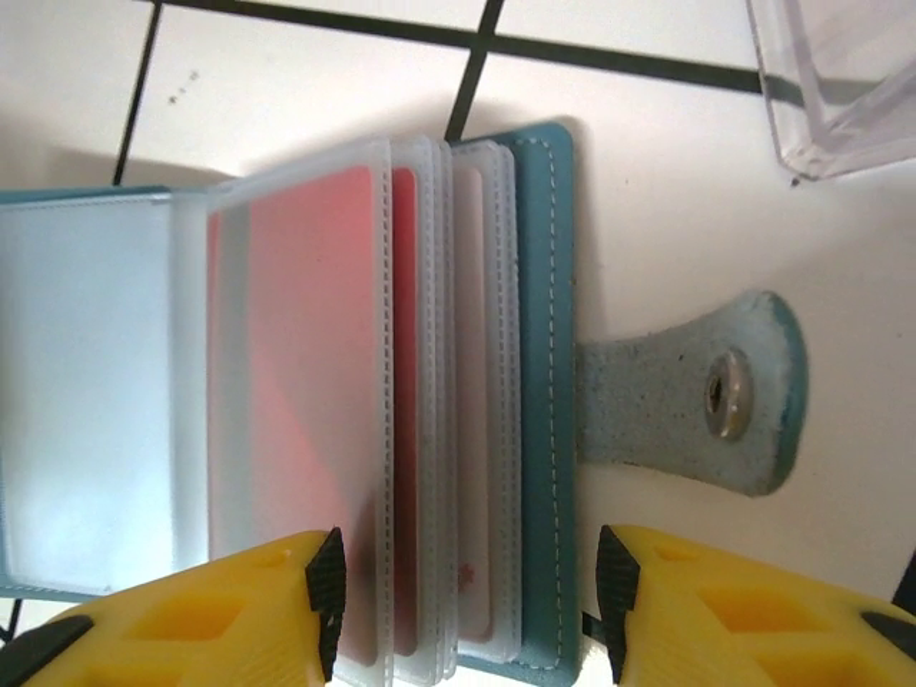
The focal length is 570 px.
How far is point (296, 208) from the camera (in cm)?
10.5
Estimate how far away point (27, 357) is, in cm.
13.9
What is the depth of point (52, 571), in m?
0.14
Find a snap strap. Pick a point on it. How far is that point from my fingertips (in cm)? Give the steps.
Where the fingertips would meet: pixel (470, 558), depth ≈ 9.3 cm
Snap strap: pixel (694, 390), depth ≈ 9.8 cm
Ahead = object depth − fingertip depth = 9.8 − 9.3 = 0.5 cm
Right of the fingertips ≈ 3.9 cm
Down from the fingertips ≈ -2.7 cm
Straight-line distance = √(ahead² + right² + down²) = √(0.5² + 3.9² + (-2.7)²) = 4.8 cm
